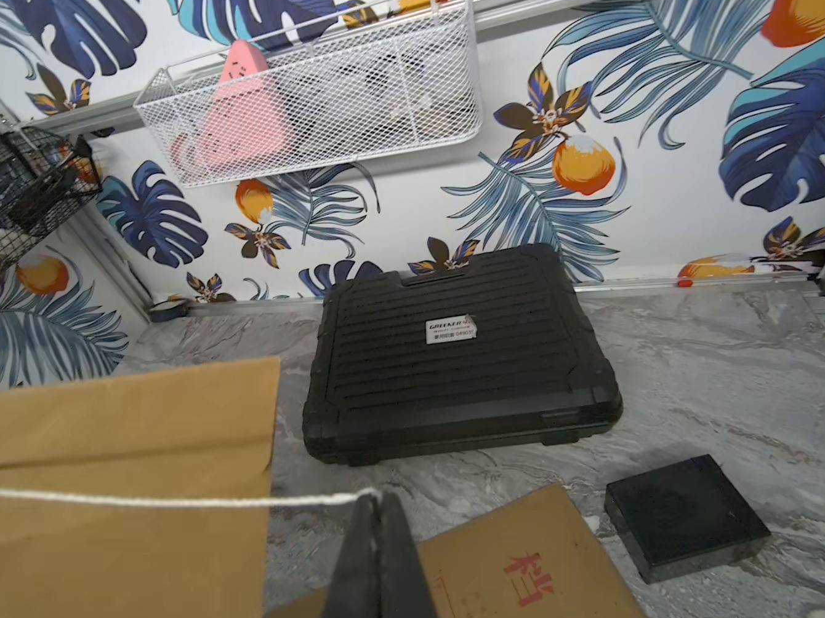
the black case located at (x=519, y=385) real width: 0.26 meters.
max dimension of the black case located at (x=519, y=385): 0.36 meters.
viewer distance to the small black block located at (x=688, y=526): 0.37 meters.
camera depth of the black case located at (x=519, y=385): 0.47 meters.
